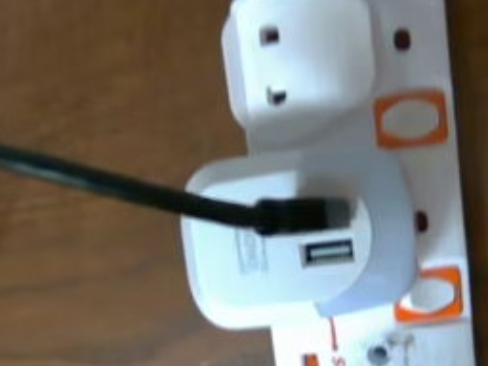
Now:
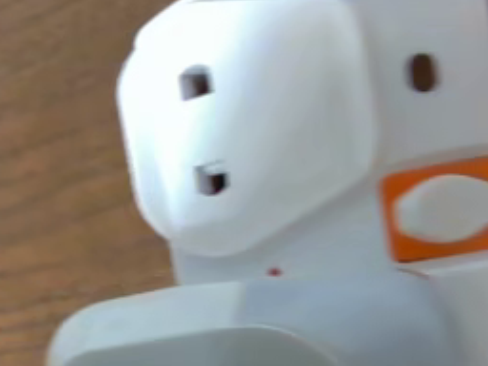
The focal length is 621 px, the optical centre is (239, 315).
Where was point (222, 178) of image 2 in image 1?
[282, 95]
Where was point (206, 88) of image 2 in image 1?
[275, 39]
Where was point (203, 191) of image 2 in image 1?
[270, 102]
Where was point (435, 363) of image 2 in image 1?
[396, 190]
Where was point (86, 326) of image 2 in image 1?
[213, 173]
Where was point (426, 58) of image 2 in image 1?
[405, 31]
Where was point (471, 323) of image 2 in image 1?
[419, 184]
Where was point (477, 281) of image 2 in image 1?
[424, 161]
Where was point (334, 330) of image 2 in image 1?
[349, 173]
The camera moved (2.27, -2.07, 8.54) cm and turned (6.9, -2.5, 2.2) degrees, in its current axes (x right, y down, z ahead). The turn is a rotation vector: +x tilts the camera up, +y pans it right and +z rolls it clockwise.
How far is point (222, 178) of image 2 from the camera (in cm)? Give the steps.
Match in image 1: (282, 95)
Lens distortion: small
Without the rotation = (282, 95) rotated by (-6.9, 2.5, -2.2) degrees = (301, 174)
Parallax in x = 301 - 222 = 79 px
Pixels from centre = 301 - 239 = 62 px
Depth = (focal length * move right - pixels from centre * move ahead) / parallax = (621 * 2.27 - 62 * 8.54) / 79 = (1409.67 - 529.48) / 79 = 880.19 / 79 = 11.1 cm
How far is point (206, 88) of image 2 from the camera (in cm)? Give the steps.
Match in image 1: (275, 39)
Lens distortion: small
Without the rotation = (275, 39) rotated by (-6.9, 2.5, -2.2) degrees = (291, 122)
Parallax in x = 291 - 206 = 85 px
Pixels from centre = 291 - 239 = 52 px
Depth = (focal length * move right - pixels from centre * move ahead) / parallax = (621 * 2.27 - 52 * 8.54) / 85 = (1409.67 - 444.08) / 85 = 965.59 / 85 = 11.4 cm
